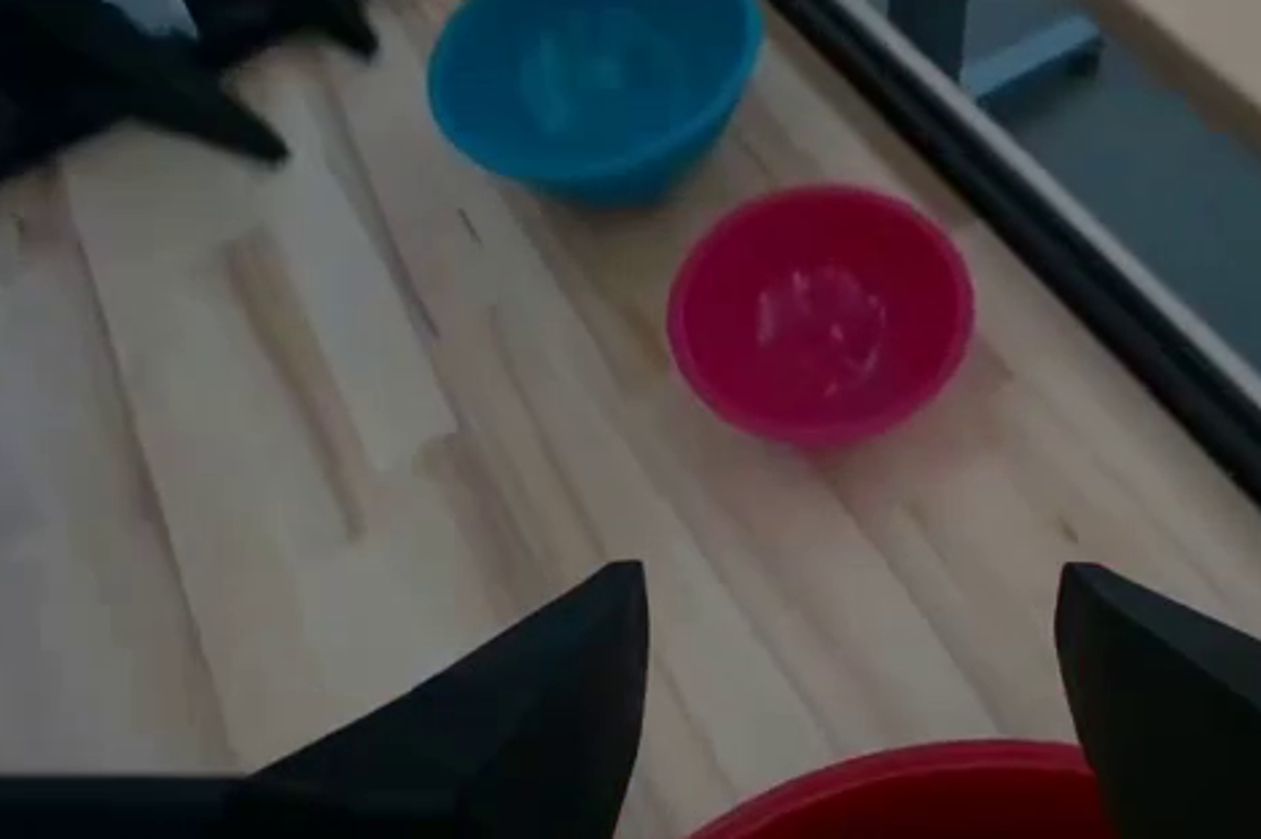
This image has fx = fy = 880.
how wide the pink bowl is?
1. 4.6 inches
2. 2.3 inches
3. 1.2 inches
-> 1. 4.6 inches
